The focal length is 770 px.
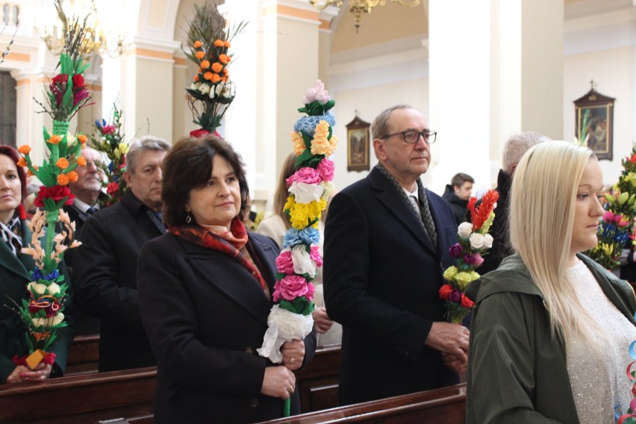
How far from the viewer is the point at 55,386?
10.00 ft

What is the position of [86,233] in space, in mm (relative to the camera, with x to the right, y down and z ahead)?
(-1075, 99, 3566)

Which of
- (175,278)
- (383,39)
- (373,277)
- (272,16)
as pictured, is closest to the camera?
(175,278)

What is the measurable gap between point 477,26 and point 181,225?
4.82 m

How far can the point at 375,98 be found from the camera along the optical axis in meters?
16.5

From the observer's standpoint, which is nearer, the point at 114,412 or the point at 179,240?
the point at 179,240

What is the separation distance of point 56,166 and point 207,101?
31.8 inches

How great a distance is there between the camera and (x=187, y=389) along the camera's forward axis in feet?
7.91

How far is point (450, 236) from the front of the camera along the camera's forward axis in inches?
126

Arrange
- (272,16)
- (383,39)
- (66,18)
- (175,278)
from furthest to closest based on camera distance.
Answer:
1. (383,39)
2. (272,16)
3. (66,18)
4. (175,278)

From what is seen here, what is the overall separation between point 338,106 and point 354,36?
163 cm

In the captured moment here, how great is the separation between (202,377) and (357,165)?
14.4 meters

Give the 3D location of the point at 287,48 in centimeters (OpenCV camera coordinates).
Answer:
(-38, -198, 930)

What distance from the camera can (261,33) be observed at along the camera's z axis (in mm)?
9375

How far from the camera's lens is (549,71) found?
672 cm

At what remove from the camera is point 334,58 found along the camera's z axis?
17391 mm

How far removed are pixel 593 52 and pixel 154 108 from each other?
23.4 feet

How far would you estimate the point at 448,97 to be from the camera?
689 cm

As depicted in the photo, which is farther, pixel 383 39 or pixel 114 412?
pixel 383 39

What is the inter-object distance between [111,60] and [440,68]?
720 cm

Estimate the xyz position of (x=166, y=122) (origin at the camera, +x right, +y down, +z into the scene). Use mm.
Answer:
(-2477, -1454, 12492)

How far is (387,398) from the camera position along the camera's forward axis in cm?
282

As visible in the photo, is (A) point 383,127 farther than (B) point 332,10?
No
